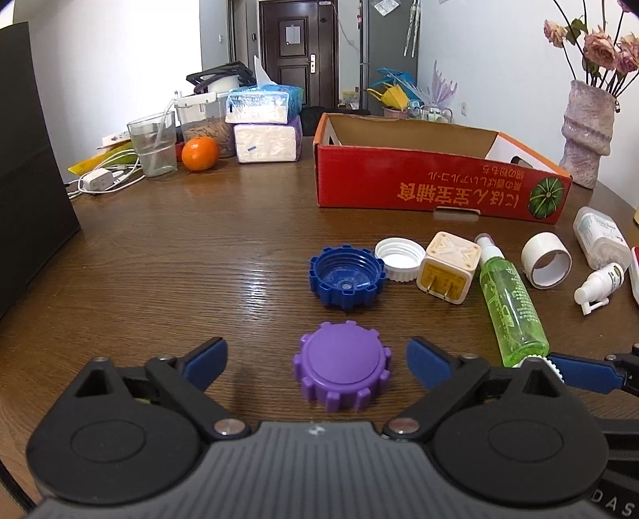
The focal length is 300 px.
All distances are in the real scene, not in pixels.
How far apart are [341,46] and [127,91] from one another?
119.67 inches

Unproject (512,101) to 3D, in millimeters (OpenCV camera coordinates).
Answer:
(917, -778, 1027)

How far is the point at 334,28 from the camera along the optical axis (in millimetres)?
3355

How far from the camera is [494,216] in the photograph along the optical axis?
30.8 centimetres

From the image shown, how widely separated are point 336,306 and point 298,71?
4.680 metres

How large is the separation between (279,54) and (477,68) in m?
3.451

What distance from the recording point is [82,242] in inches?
11.24

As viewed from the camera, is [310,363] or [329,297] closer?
[310,363]

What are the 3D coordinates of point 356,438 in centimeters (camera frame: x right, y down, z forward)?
(0.8, 3.6, 5.5)

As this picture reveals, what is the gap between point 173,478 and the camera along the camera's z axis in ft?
0.130

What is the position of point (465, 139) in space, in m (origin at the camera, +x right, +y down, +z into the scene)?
(0.262, -0.225, 0.451)

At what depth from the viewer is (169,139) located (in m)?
0.415

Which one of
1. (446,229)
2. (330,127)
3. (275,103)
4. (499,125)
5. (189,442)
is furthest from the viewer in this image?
(499,125)

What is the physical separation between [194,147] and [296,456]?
46.8cm

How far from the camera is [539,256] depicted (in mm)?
192

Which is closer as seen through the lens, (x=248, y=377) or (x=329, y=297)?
(x=248, y=377)

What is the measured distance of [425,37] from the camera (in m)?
1.994

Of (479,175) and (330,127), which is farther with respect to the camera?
(330,127)

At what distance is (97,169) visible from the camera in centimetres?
46.0

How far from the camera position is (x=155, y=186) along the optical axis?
40.6 centimetres

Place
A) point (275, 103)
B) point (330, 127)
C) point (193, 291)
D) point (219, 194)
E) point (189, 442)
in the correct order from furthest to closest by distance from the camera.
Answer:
point (330, 127) → point (275, 103) → point (219, 194) → point (193, 291) → point (189, 442)

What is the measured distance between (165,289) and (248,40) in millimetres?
4205

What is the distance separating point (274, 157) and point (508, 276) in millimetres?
380
